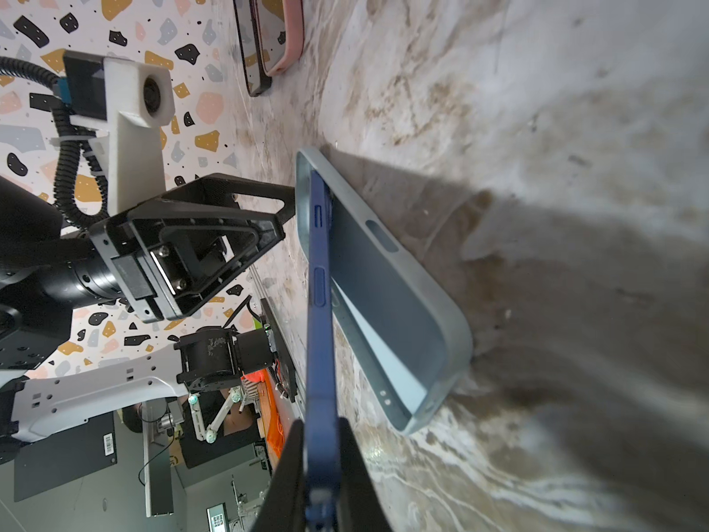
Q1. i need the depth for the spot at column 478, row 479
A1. 11.2 cm

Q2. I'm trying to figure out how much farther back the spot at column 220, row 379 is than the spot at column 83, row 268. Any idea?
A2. 23.9 cm

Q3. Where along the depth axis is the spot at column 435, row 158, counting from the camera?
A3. 9.9 cm

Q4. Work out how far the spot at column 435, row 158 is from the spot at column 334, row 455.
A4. 8.4 cm

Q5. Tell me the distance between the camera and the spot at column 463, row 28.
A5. 8.1 cm

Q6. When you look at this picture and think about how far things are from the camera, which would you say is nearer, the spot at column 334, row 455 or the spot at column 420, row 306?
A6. The spot at column 334, row 455

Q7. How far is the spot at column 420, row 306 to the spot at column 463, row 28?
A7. 7.4 cm

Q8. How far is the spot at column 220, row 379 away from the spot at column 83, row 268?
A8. 28.6 cm

